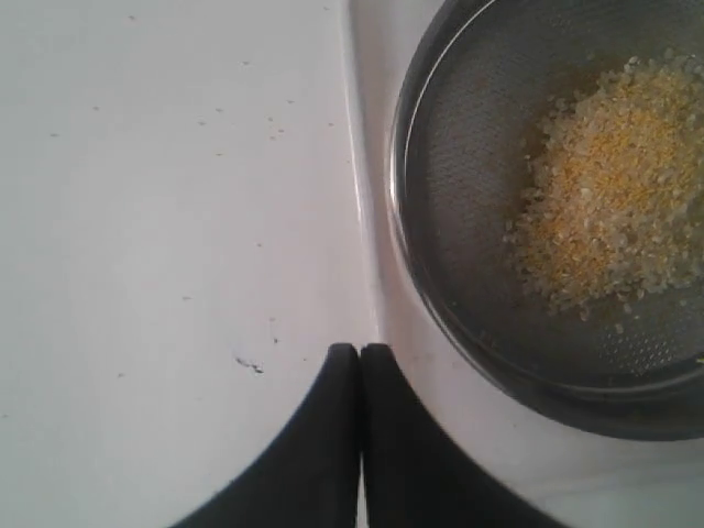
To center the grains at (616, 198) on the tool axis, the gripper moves 11 centimetres right and 0 centimetres up.
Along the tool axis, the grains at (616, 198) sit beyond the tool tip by 13 centimetres.
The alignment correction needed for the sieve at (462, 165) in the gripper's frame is 5 centimetres right and 1 centimetre up.
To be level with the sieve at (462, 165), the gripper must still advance 15 centimetres.
